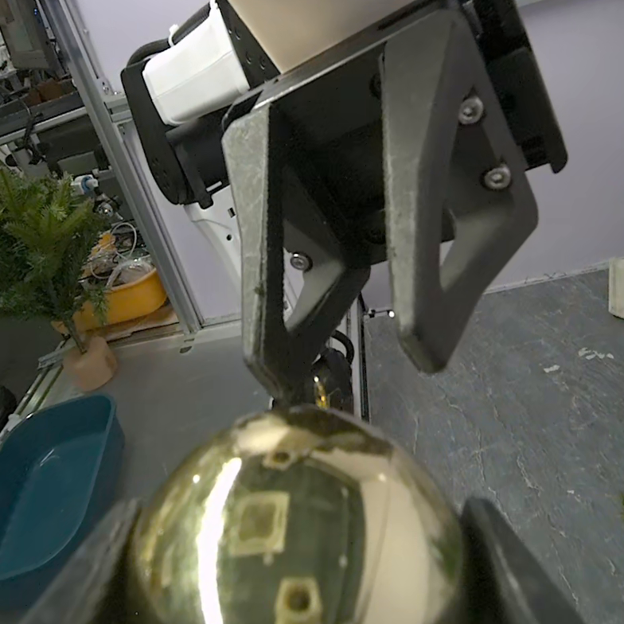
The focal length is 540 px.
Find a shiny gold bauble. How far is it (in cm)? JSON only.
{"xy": [298, 569], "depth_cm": 6.8}
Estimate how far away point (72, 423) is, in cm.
79.3
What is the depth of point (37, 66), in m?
0.75
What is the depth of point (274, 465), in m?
0.08
